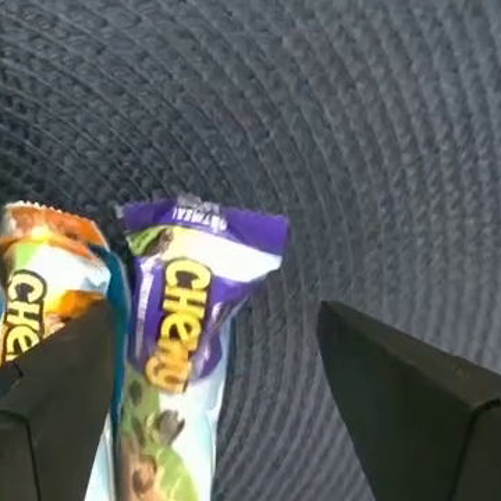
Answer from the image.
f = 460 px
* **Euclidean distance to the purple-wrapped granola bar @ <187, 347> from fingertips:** 1.1 centimeters
